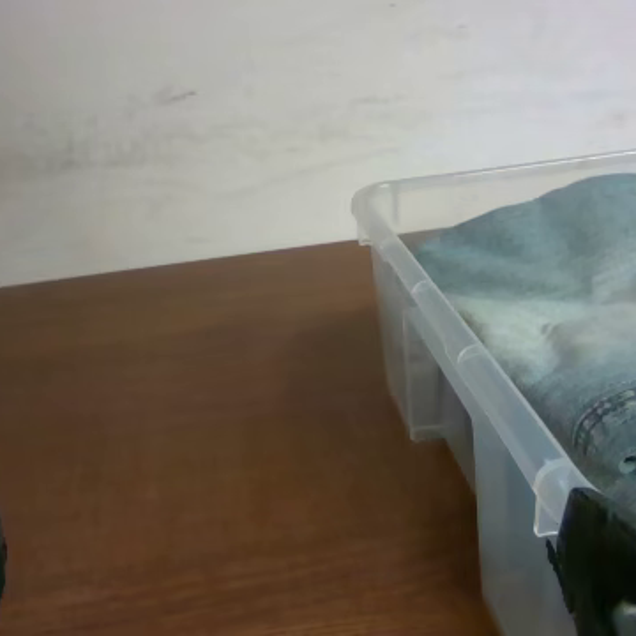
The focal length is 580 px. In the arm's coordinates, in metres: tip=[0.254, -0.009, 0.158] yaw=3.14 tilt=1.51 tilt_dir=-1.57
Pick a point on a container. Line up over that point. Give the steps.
Container: pixel (525, 476)
Where the gripper would land: below the picture
Offset right in the picture: about 0.060 m
Offset up in the picture: about 0.042 m
Picture right, in the arm's axes = (cos(yaw), sin(yaw)) = (cos(3.14), sin(3.14)) = (-1.000, 0.002)
Picture up, in the arm's axes = (-sin(yaw), cos(yaw)) = (-0.002, -1.000)
Move = offset right * picture right + offset up * picture up = 0.060 * (-1.000, 0.002) + 0.042 * (-0.002, -1.000) = (-0.060, -0.042) m
New position = tip + move = (0.254, -0.009) + (-0.060, -0.042) = (0.194, -0.051) m
Distance to move = sqrt((-0.060)^2 + (-0.042)^2) = 0.073 m
Lined up already (within 0.02 m)? 0.073 >= 0.02, so no
